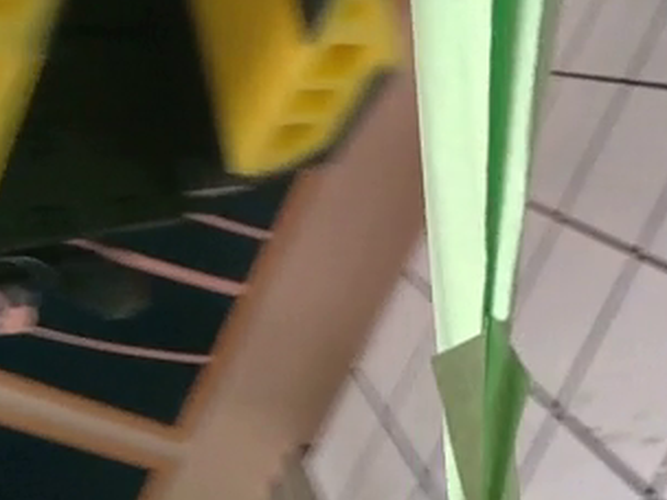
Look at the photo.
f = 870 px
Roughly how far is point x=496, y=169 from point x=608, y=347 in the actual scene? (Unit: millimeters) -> 409 millimeters
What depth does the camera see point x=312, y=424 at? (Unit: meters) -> 0.840 meters
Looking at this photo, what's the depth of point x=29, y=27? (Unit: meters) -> 0.122 meters
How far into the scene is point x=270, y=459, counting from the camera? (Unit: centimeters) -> 84.3 centimeters
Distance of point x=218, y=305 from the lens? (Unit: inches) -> 31.4 inches
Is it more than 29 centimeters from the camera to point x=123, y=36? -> No
